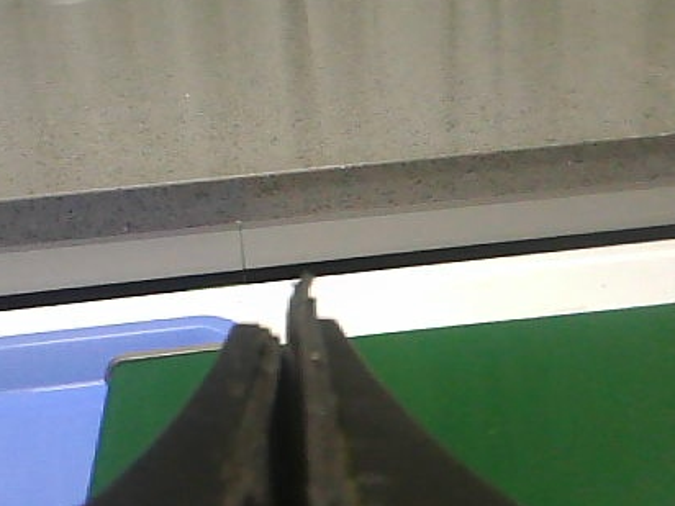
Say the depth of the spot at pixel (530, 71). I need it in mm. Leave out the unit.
760
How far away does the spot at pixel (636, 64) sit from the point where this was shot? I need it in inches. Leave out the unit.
29.6
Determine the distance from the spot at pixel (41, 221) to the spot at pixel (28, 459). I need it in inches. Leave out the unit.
7.2
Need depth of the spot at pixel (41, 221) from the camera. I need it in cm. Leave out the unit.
58.3
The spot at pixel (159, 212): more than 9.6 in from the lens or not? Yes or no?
yes
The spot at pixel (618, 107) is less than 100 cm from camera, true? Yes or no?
yes
